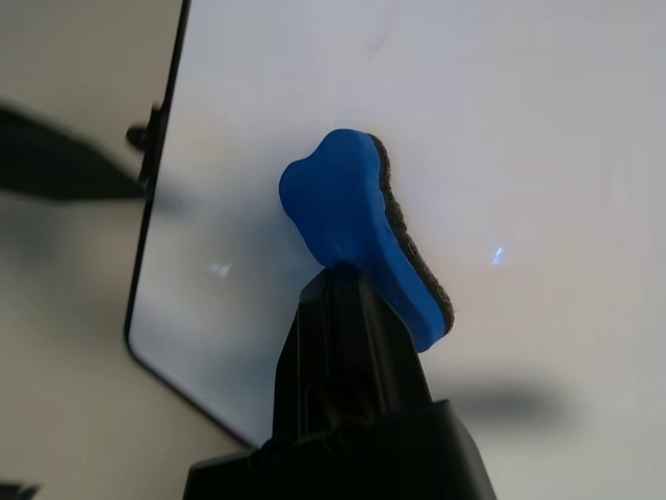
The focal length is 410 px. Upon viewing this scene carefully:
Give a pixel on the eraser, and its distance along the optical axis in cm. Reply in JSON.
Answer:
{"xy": [359, 234], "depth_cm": 12.7}

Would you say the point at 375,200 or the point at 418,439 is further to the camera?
the point at 375,200

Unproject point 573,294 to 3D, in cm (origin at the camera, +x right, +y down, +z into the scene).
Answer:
(7.9, 1.4, 13.0)

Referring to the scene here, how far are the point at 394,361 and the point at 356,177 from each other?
6.2cm

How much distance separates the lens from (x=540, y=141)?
131 mm

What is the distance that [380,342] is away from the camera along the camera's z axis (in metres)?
0.090

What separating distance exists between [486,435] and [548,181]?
9.1cm

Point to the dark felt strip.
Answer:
(416, 260)

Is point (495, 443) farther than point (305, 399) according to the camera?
Yes

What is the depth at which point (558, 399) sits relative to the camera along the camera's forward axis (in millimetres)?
135

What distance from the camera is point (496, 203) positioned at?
0.452ft

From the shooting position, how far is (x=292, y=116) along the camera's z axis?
0.167m

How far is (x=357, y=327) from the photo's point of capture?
0.093 metres

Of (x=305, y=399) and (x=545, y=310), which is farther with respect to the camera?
(x=545, y=310)

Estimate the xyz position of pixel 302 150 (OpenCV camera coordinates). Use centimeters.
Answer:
(-1.0, -4.0, 16.7)

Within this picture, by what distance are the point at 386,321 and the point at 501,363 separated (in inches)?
2.68

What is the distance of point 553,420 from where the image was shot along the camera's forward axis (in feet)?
0.447

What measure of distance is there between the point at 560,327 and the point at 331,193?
3.41 inches

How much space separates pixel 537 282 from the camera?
5.30 inches
